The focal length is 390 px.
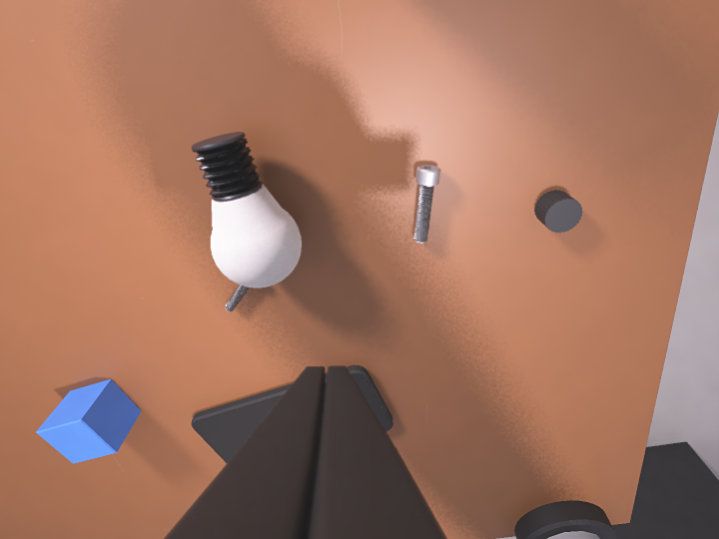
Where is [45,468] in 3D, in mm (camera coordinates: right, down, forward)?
(-277, 176, 340)

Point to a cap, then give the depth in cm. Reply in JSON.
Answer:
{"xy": [558, 211], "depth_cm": 20.5}

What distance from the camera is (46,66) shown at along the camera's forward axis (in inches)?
7.20

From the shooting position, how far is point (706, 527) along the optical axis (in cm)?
113.0

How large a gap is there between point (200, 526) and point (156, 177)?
0.189 meters

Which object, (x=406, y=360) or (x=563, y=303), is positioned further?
(x=406, y=360)

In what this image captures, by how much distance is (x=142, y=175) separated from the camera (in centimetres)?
20.9

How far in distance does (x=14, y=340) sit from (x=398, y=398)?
27.5 centimetres

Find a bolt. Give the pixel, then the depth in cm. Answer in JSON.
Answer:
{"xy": [424, 200], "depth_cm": 20.7}

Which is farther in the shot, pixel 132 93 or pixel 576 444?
pixel 576 444

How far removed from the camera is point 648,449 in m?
1.349

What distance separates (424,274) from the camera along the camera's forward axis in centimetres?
24.1

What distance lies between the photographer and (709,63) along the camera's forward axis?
0.183m

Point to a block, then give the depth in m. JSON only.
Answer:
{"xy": [90, 421], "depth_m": 0.259}

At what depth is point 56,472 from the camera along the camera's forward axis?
0.343 m

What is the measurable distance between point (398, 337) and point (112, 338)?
0.198m

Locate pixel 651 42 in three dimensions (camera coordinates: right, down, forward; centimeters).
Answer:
(13.5, -10.5, 17.9)

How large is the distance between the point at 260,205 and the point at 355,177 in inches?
2.19

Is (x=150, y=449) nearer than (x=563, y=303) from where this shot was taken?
No

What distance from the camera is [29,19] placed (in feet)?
0.569

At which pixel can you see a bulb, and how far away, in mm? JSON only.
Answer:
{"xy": [246, 216], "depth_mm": 181}
